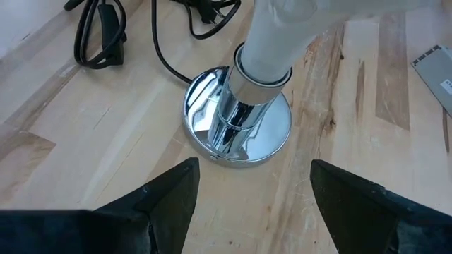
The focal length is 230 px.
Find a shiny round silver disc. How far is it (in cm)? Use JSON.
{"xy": [267, 138], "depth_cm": 19.7}
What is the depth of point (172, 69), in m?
0.22
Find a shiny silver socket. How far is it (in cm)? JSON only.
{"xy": [237, 119], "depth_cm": 17.8}
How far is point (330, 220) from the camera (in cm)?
8.5
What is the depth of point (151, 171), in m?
0.18
